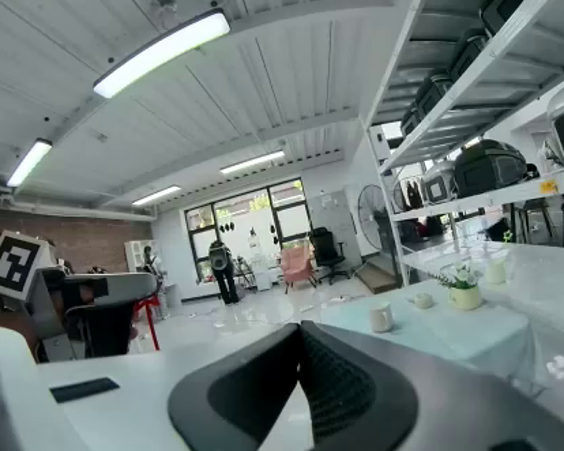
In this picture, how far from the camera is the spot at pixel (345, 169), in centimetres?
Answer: 489.4 cm.
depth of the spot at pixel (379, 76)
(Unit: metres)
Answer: 1.923 m.
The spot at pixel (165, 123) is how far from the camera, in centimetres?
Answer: 249.9 cm.
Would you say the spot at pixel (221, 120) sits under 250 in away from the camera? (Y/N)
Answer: Y.
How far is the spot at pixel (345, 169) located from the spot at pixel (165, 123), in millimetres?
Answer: 4022 mm.
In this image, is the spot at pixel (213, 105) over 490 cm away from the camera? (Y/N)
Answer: N.
